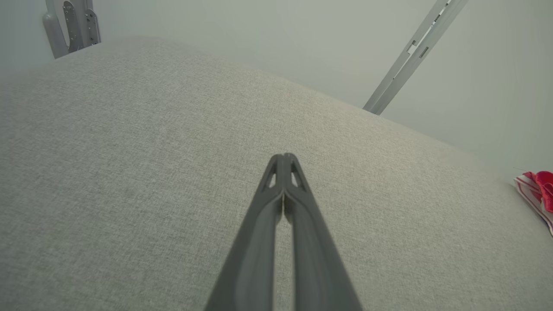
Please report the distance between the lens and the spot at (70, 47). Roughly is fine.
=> Depth: 28 in.
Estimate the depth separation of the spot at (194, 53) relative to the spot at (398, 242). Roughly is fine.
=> The spot at (194, 53) is farther by 7 in.
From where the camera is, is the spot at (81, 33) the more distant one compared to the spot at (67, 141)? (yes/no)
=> yes
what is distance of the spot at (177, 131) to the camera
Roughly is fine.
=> Approximately 9 in.
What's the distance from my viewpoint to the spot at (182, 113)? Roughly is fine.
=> The spot at (182, 113) sits about 9 in away.
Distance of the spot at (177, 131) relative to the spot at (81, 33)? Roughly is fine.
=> It comes to 32 in.
